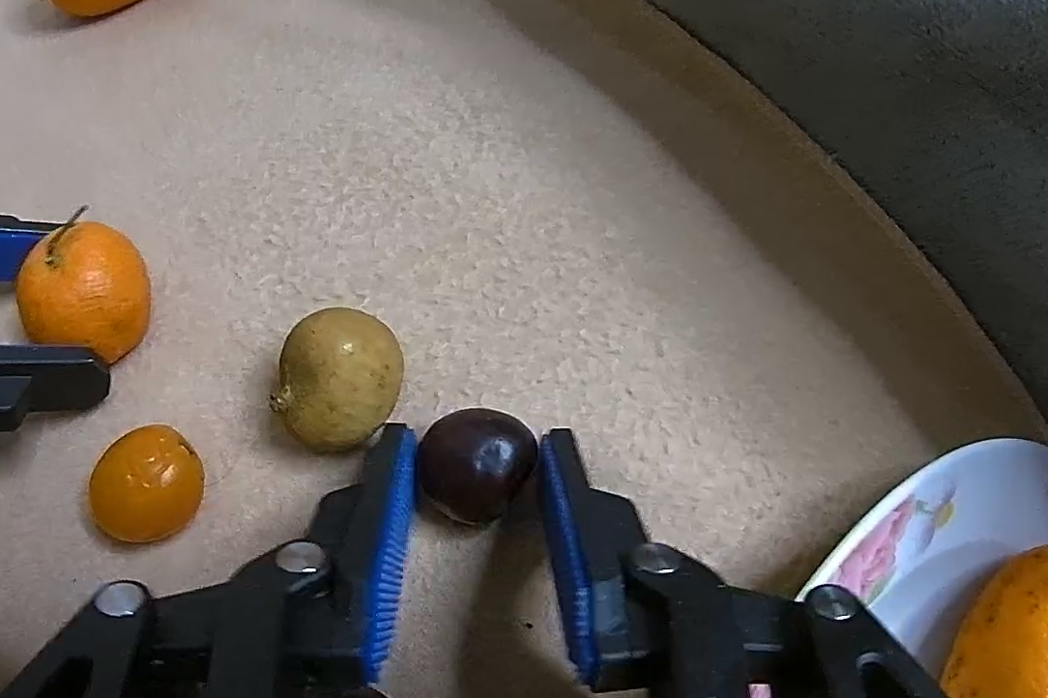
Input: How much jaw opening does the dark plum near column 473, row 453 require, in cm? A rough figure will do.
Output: Something like 2 cm.
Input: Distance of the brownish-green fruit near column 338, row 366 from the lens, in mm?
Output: It's about 109 mm away.
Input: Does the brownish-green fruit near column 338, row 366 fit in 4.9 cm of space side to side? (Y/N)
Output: Y
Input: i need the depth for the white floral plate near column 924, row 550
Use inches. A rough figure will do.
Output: I'd estimate 4 in.
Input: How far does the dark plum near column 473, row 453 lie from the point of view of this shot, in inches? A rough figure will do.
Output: The camera is 4 in from the dark plum near column 473, row 453.
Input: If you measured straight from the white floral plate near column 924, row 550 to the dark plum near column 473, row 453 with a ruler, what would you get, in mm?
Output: Close to 108 mm.
